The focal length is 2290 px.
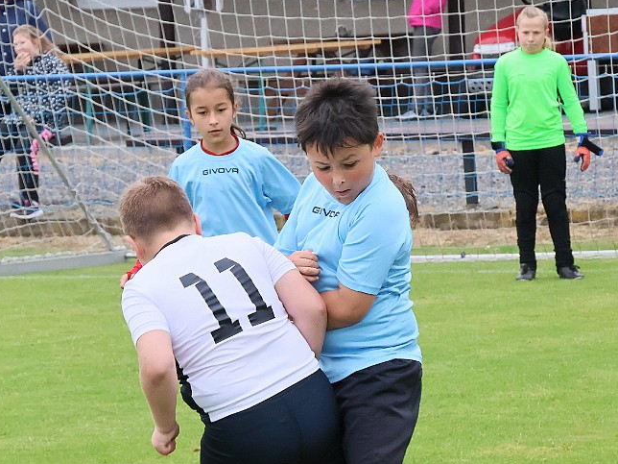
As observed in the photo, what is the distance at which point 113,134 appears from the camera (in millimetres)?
22462

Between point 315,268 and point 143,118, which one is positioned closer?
point 315,268

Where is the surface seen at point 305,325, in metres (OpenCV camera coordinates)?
(-0.01, 0.22, 5.38)

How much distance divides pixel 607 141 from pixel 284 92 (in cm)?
334

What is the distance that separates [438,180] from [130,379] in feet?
33.0

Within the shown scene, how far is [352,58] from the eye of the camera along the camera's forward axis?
22.9 meters

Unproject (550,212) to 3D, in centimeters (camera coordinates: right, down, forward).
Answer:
(159, -13, 1506)

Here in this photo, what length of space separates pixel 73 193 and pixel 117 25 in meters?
6.70

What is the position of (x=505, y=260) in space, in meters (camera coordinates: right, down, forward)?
(1.46, 0.21, 17.09)

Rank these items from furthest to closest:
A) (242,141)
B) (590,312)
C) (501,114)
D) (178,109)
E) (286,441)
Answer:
1. (178,109)
2. (501,114)
3. (590,312)
4. (242,141)
5. (286,441)

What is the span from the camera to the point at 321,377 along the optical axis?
542cm

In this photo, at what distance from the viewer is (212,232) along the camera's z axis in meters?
9.60

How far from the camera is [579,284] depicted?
47.6 feet

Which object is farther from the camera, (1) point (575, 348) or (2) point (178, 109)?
(2) point (178, 109)

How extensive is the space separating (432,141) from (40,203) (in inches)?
142

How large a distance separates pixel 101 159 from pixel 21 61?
9.10 ft

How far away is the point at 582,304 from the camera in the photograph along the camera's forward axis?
1322 centimetres

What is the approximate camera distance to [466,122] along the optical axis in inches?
825

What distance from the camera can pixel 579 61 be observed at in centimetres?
1979

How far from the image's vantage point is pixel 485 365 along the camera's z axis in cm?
1051

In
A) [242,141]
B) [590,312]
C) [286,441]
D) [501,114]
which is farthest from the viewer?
[501,114]

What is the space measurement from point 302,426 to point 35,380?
18.5 ft

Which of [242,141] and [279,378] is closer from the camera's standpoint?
[279,378]
